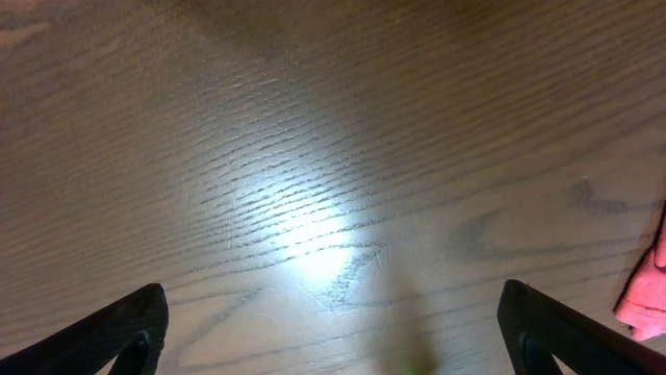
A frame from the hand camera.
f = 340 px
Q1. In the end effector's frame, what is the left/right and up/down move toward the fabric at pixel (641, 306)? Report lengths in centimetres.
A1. Move 22.2 centimetres to the right and 10.7 centimetres down.

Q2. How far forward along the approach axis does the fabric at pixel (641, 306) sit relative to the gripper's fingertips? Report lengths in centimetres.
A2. 11.2 centimetres ahead.

